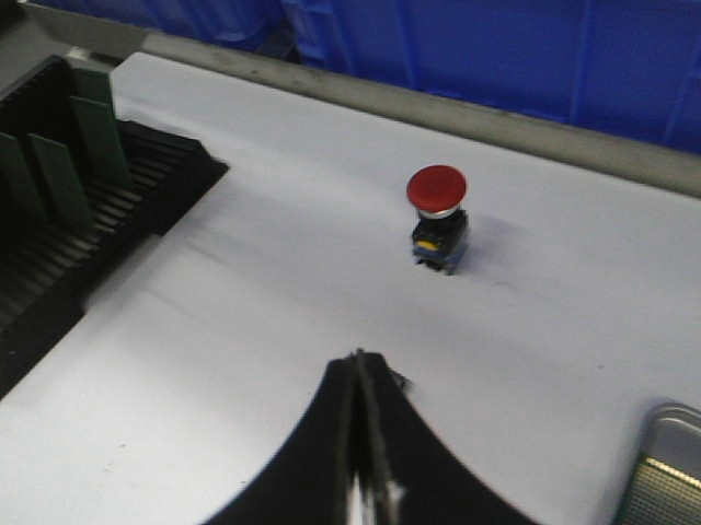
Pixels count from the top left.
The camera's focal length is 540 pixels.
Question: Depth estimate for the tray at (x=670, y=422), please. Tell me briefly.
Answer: Approximately 0.30 m.

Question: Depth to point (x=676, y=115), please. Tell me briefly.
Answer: 0.35 m.

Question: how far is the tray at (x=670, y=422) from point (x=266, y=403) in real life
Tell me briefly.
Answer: Looks like 0.24 m.

